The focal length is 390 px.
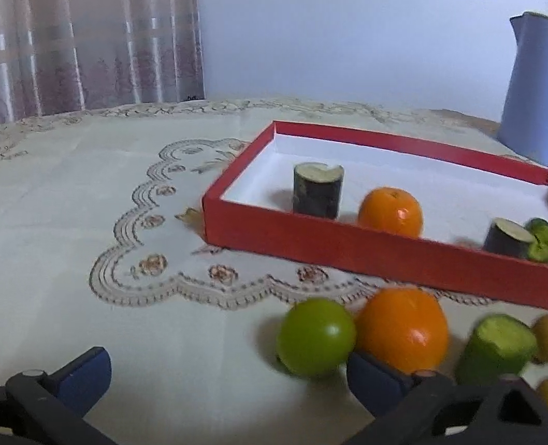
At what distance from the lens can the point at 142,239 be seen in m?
0.252

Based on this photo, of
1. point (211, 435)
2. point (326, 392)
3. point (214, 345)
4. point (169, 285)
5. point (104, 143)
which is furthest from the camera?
point (104, 143)

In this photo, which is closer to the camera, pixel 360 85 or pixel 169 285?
pixel 169 285

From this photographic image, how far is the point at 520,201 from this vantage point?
33.2 centimetres

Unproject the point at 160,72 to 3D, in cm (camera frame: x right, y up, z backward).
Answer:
(-35.3, 49.3, -115.5)

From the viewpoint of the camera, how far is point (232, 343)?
176 mm

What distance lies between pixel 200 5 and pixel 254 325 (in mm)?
1260

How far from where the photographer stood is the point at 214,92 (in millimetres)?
1285

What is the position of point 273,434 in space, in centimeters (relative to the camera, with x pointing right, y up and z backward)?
(0.1, -8.1, -13.4)

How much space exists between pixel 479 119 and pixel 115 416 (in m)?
0.736

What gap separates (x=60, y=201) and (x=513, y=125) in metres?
0.606

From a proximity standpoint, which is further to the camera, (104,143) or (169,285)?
(104,143)

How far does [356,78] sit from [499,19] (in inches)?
19.47

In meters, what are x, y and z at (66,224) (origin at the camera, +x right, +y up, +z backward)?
(-0.157, 0.001, -0.266)

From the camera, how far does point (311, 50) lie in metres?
1.113

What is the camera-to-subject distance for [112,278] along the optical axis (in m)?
0.213

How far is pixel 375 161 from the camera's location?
37.0cm

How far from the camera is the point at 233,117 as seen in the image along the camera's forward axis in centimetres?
51.9

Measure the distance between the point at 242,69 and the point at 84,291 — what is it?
115.0 cm

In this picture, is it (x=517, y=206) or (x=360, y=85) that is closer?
(x=517, y=206)

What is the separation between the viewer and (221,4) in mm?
1127

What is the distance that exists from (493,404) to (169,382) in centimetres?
13.0

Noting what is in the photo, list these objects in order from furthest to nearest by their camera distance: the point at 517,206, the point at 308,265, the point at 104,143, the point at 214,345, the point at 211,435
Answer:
1. the point at 104,143
2. the point at 517,206
3. the point at 308,265
4. the point at 214,345
5. the point at 211,435
